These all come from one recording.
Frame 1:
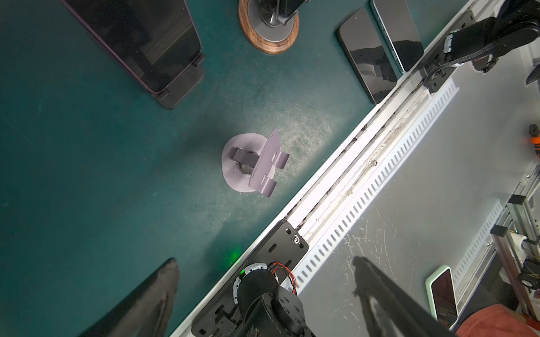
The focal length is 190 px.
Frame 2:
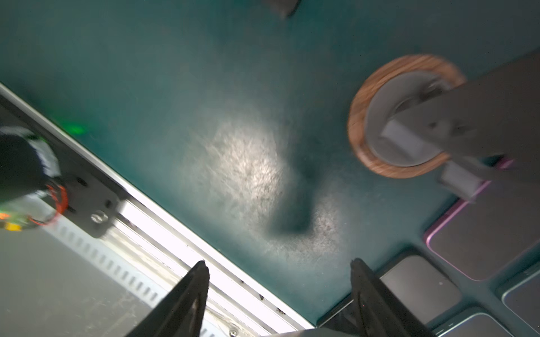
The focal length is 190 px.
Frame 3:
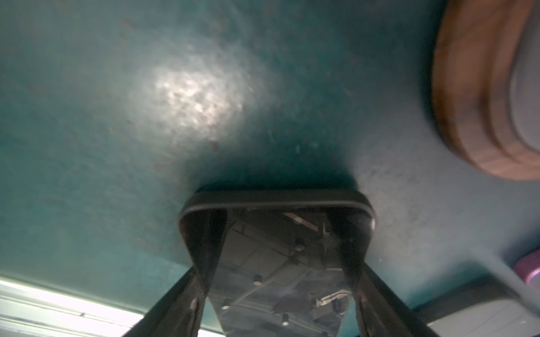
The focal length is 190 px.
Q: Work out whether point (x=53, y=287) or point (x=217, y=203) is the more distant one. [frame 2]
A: point (x=53, y=287)
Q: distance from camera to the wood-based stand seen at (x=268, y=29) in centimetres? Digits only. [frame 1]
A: 27.3
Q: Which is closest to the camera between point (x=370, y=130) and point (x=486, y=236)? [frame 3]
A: point (x=370, y=130)
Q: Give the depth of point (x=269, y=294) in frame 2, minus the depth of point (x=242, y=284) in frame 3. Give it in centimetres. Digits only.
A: 14.0
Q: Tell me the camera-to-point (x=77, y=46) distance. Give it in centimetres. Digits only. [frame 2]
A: 18.0
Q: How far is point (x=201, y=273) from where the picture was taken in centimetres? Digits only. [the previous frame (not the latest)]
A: 8.7
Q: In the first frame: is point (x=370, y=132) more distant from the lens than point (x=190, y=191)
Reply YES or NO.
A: YES
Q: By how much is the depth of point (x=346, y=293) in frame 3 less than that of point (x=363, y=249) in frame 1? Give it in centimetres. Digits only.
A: 28.8
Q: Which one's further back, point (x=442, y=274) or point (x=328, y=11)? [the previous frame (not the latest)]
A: point (x=442, y=274)
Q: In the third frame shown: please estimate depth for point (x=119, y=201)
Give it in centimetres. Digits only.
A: 7.2
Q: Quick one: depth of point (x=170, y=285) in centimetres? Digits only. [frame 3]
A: 10.2
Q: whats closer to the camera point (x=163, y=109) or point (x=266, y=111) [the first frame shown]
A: point (x=163, y=109)
